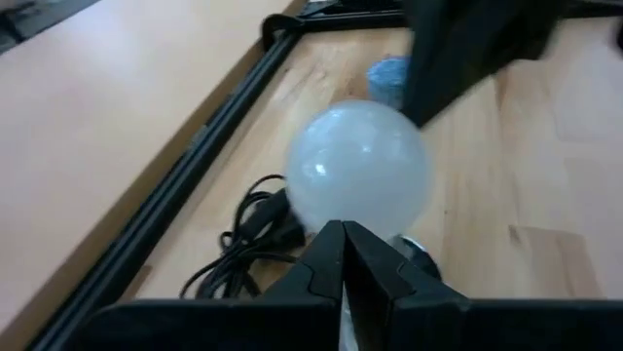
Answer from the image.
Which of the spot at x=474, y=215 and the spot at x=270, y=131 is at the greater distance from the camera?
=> The spot at x=270, y=131, I'd say.
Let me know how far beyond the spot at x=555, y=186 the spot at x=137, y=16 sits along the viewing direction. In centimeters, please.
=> Something like 54.9 cm.
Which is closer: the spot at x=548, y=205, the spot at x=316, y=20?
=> It looks like the spot at x=548, y=205 is nearer.
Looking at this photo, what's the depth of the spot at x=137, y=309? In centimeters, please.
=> 3.3 cm, roughly.
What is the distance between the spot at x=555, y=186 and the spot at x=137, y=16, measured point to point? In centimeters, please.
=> Roughly 94.4 cm.
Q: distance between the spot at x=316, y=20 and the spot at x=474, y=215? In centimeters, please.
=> About 40.6 cm.
